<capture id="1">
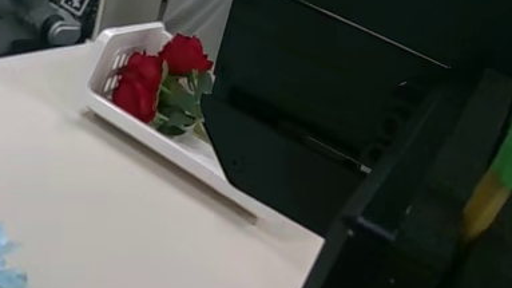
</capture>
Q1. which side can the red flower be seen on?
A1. Left

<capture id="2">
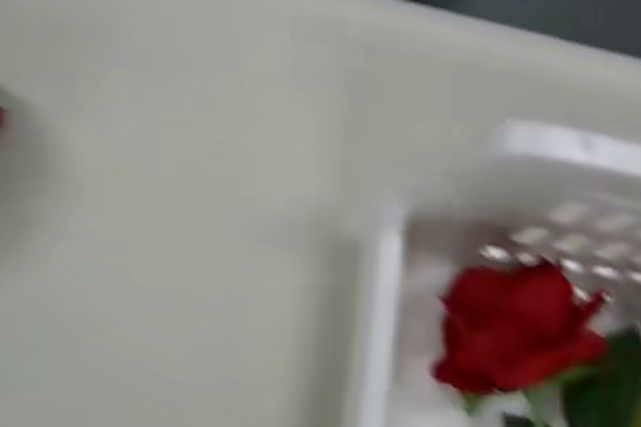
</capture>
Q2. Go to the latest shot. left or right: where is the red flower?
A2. Right

